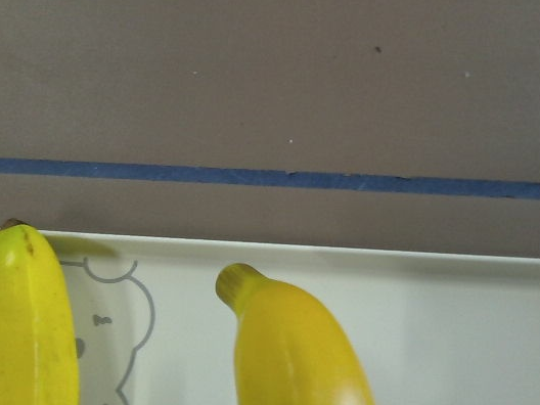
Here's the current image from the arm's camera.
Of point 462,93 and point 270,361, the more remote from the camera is point 462,93.
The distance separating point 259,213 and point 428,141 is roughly 104 millimetres.
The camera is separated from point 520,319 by 230 millimetres.
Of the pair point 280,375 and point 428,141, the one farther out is point 428,141.
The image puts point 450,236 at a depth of 250 millimetres.
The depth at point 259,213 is 266 millimetres.
